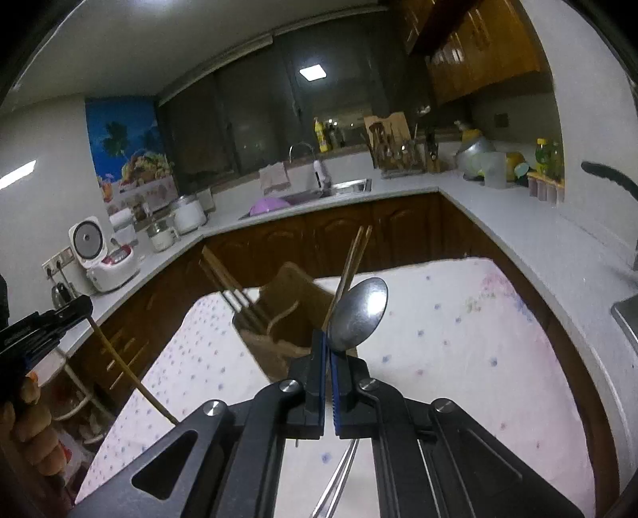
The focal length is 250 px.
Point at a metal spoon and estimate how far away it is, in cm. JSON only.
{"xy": [359, 310], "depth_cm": 10.4}
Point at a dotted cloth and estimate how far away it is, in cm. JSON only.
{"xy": [457, 335], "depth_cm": 35.0}
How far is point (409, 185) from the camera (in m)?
1.166
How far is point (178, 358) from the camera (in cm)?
46.6
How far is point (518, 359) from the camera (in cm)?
26.1
